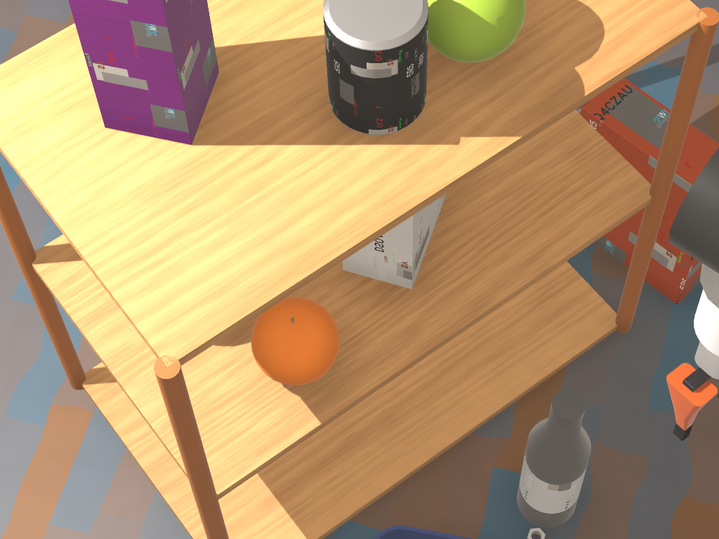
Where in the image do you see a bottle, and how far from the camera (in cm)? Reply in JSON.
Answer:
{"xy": [555, 462], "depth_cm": 139.6}

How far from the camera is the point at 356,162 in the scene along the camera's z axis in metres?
1.126

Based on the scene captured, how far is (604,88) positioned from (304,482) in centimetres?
57.5

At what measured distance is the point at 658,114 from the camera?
1517 millimetres

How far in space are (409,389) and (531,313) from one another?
0.526ft

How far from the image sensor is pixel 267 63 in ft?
3.852

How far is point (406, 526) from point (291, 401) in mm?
244

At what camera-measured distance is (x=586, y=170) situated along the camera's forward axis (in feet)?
4.667

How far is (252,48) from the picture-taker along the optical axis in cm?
118.2

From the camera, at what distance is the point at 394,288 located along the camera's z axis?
1363mm

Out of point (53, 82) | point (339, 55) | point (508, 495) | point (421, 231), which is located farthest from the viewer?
point (508, 495)

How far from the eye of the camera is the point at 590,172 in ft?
4.661

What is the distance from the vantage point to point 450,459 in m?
1.565

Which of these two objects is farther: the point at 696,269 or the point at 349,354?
the point at 696,269

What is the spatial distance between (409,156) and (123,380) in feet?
1.185

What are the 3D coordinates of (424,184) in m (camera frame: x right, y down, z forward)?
(0.048, -0.063, 1.115)

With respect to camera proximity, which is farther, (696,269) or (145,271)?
(696,269)

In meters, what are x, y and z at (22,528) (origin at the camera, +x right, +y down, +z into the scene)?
(-0.342, 0.263, 1.537)
